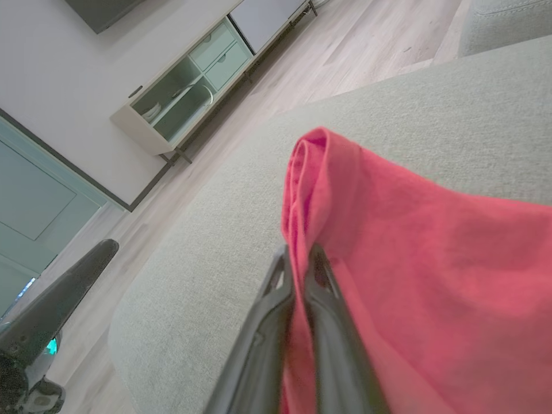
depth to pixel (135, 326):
35.7 centimetres.
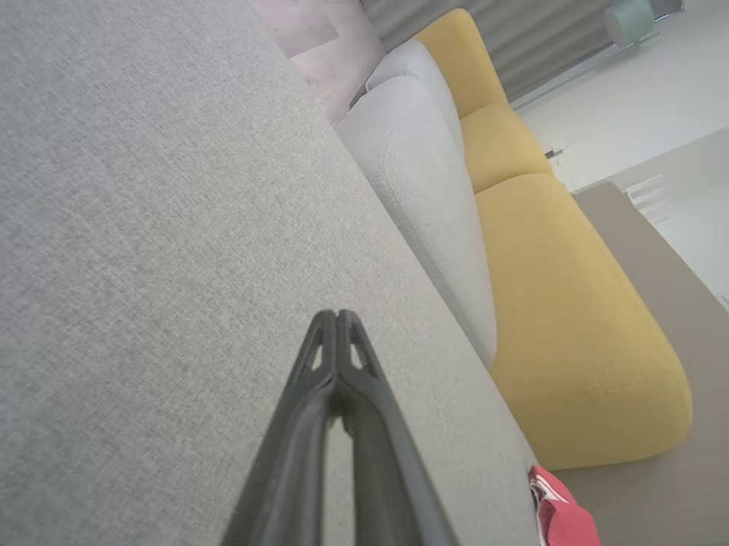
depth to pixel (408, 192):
68.3 centimetres.
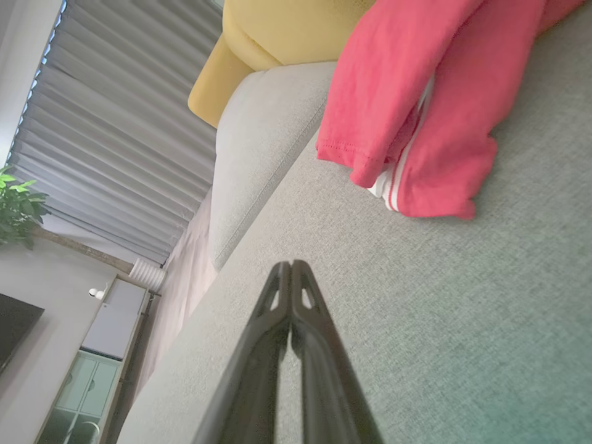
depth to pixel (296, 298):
8.2 centimetres.
